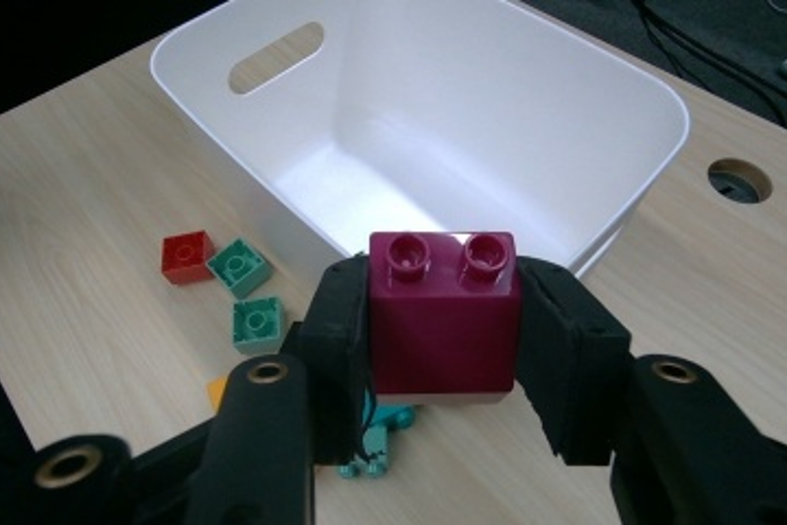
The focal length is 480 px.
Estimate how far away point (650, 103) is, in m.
0.246
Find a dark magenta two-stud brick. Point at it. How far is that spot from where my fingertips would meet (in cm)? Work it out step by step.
Where the fingertips would meet: at (438, 289), depth ≈ 11.2 cm
Dark magenta two-stud brick: at (442, 313), depth ≈ 9.3 cm
Ahead = object depth - fingertip depth = 9.3 - 11.2 = -1.9 cm
Right of the fingertips ≈ -0.1 cm
Down from the fingertips ≈ 0.4 cm
Distance = √(ahead² + right² + down²) = √((-1.9)² + (-0.1)² + 0.4²) = 1.9 cm
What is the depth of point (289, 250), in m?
0.296
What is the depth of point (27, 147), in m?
0.441
